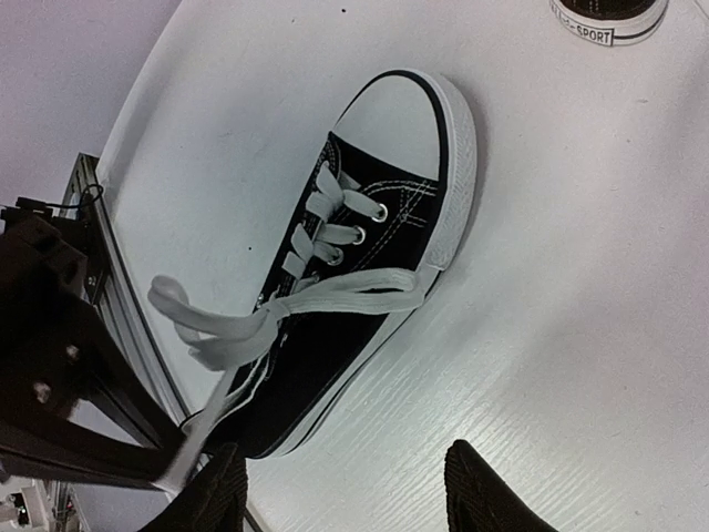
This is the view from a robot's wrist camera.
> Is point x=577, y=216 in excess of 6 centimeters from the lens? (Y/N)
Y
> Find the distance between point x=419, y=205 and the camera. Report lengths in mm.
167 millimeters
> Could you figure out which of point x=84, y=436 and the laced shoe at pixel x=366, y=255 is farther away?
The laced shoe at pixel x=366, y=255
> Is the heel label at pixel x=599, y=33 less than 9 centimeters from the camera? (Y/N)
N
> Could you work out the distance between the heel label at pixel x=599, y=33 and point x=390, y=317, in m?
0.179 meters
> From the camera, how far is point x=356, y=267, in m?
0.184 meters
